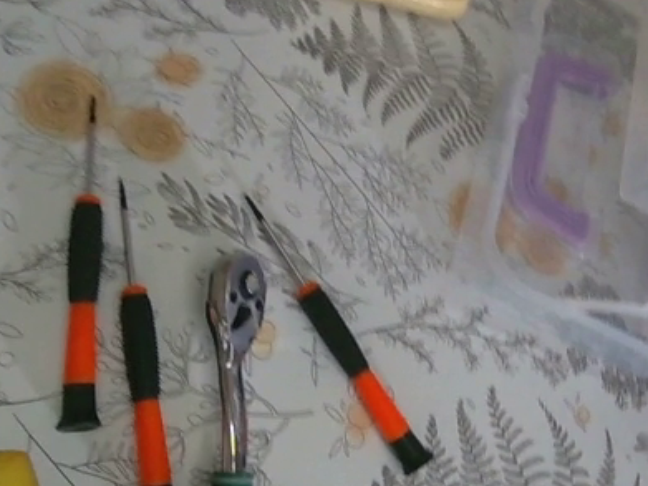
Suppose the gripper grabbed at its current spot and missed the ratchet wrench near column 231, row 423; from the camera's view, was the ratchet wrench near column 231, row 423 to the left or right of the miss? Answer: left
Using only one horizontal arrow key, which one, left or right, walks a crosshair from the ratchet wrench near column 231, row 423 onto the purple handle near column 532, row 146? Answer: right
